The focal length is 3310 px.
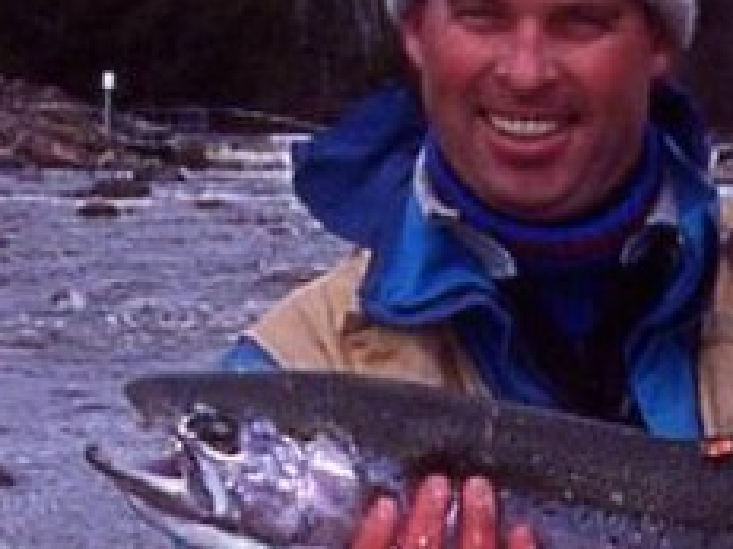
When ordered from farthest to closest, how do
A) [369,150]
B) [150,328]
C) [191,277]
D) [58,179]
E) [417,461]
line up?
[58,179] > [191,277] > [150,328] > [369,150] > [417,461]

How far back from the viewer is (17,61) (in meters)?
74.1

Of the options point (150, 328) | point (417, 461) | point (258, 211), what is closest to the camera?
point (417, 461)

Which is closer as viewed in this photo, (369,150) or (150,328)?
(369,150)

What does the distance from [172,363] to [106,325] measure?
235 cm

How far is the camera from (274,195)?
38.6m

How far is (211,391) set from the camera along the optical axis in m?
3.09

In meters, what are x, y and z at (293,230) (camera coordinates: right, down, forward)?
(-0.68, -0.41, 30.99)

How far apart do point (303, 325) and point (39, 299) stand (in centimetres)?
1884

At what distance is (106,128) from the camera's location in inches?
2343

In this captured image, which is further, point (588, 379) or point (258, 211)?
point (258, 211)

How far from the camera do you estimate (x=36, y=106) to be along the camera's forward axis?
2476 inches

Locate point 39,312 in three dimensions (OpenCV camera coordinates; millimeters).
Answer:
(-2084, 243, 21231)

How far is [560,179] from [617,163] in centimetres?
8

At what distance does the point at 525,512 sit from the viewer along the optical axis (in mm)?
3065

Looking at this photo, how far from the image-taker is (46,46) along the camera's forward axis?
7451cm

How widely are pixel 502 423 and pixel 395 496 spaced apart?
13cm

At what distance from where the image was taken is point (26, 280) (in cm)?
2373

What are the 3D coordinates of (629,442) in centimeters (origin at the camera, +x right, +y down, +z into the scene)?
(25, 16, 313)

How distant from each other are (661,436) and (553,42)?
0.42 metres

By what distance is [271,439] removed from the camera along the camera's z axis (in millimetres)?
3039

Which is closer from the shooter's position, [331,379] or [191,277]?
[331,379]

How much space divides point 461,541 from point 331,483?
13 centimetres
